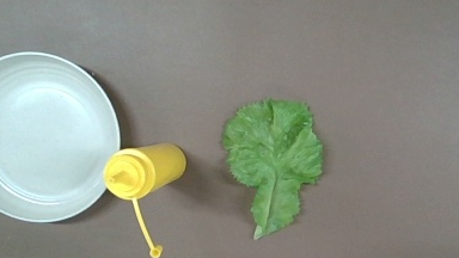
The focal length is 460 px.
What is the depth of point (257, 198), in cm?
55.7
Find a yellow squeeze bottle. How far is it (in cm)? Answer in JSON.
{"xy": [134, 170], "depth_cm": 41.8}
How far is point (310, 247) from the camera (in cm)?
57.9
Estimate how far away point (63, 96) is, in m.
0.552
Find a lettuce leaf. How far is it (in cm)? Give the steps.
Location: (273, 146)
Edges: (257, 102), (295, 215)
Apparent size = √((295 - 257)² + (215 - 102)²) = 119 px
Actual size ≈ 14.4 cm
Distance from the camera = focal length × actual size / apparent size = 460 × 14.4 / 119 = 55.7 cm
